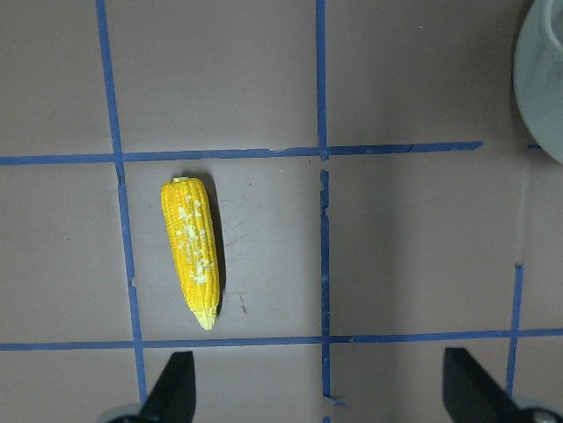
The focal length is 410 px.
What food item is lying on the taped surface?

corn

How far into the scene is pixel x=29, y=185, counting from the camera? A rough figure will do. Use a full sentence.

From the viewpoint of this photo, pixel x=29, y=185 is 48 centimetres away.

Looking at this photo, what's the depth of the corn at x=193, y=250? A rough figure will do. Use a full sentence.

The image puts the corn at x=193, y=250 at a depth of 46 centimetres.

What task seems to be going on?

The gripper seems to be getting ready to pick up the corn.

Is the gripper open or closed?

open

